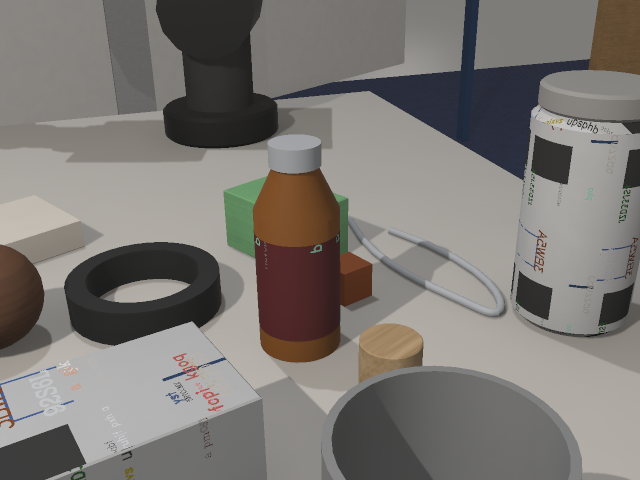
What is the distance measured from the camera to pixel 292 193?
38.9cm

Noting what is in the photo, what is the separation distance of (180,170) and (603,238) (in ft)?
1.507

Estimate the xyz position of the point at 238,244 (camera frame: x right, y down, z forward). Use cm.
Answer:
(-6.5, 0.4, 56.5)

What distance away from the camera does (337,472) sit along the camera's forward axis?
0.191 metres

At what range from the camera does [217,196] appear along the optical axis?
675 millimetres

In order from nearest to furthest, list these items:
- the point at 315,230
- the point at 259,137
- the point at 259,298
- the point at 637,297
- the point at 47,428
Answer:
the point at 47,428, the point at 315,230, the point at 259,298, the point at 637,297, the point at 259,137

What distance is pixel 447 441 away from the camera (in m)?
0.243

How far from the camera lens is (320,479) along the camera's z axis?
0.340 metres

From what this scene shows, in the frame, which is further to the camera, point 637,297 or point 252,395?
point 637,297

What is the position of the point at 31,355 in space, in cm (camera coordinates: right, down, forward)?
(-17.8, 7.1, 43.9)

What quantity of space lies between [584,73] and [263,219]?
215 mm

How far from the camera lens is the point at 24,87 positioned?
3.458 meters

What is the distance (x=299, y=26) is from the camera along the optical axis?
15.469 feet

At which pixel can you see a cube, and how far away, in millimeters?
[354, 279], 483 millimeters

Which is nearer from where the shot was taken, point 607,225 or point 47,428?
point 47,428

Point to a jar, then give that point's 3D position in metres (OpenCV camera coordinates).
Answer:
(580, 204), at (0.149, -0.020, 0.407)

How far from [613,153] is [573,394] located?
0.443 ft

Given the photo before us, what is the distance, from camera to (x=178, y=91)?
13.578ft

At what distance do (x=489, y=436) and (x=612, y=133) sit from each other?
220 millimetres
